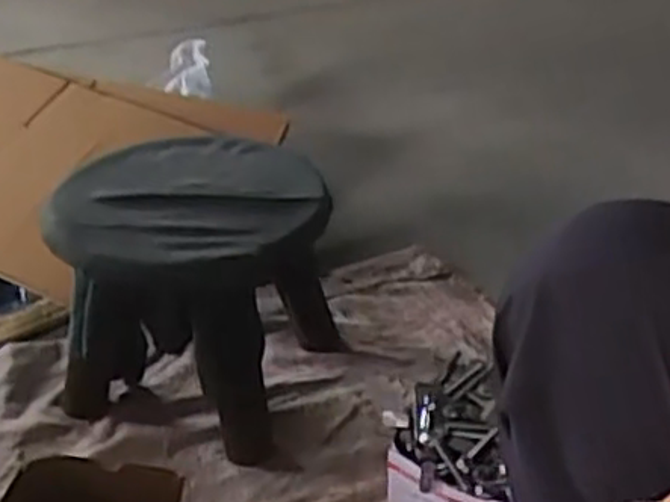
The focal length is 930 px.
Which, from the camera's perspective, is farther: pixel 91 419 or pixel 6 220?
pixel 6 220

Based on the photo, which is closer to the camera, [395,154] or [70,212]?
[70,212]

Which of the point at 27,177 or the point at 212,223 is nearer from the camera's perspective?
the point at 212,223

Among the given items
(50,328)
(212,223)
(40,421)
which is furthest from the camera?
(50,328)

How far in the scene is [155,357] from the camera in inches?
38.76

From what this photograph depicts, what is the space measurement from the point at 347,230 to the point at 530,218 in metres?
0.302

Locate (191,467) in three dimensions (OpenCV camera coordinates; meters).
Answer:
(-0.135, 0.205, 0.877)

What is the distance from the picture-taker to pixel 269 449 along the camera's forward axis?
0.894m

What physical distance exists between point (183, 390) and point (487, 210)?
2.005 feet

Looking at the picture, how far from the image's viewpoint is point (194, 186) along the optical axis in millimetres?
895

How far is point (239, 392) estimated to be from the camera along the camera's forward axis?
35.82 inches

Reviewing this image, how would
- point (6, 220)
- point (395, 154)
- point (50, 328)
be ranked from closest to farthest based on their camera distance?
point (50, 328) < point (6, 220) < point (395, 154)

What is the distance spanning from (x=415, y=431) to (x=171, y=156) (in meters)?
0.381

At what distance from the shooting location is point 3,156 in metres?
1.240

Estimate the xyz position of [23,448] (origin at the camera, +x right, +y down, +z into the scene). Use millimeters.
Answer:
(-305, 193, 907)

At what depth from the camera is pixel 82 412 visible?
948mm

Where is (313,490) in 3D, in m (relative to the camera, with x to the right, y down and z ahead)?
(-0.020, 0.221, 0.859)

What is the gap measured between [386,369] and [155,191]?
0.316 m

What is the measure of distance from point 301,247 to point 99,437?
0.915ft

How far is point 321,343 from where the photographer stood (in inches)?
40.09

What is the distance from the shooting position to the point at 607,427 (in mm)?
388

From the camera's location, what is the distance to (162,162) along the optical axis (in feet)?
3.070

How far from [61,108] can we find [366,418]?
0.656m
